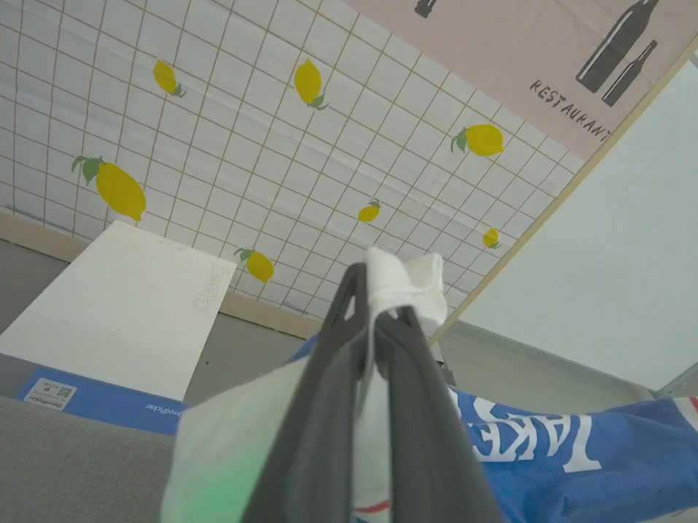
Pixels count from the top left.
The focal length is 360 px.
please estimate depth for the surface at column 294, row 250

Approx. 64.4 cm.

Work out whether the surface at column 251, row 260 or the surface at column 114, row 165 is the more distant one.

The surface at column 251, row 260.

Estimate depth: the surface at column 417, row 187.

Approx. 57.7 cm.

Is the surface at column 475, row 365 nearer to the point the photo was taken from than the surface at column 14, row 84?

No.

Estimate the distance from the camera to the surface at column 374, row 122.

Approx. 51.6 cm.

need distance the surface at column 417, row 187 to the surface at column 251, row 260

Approx. 32.0 cm.

